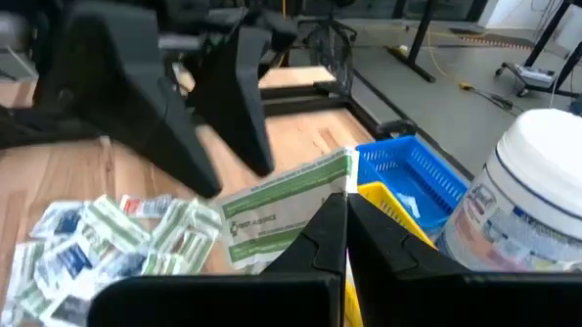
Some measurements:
To aim the arm at the green-and-white strip packet at [168, 232], jog it 17.9 centimetres to the left and 15.4 centimetres down.
You point straight at the green-striped bandage packet at [122, 232] after moving 22.5 centimetres to the left and 14.8 centimetres down.
The axial distance from the jaws to the yellow bin at [375, 191] is 25.7 centimetres.
The yellow bin at [375, 191] is positioned to the gripper's right.
The straight-line distance between the gripper tips and the blue bin at [398, 162] is 41.7 centimetres.
Measured along the approach axis, the fingertips are short of the green-and-white strip packet at [168, 232] by 20.0 centimetres.
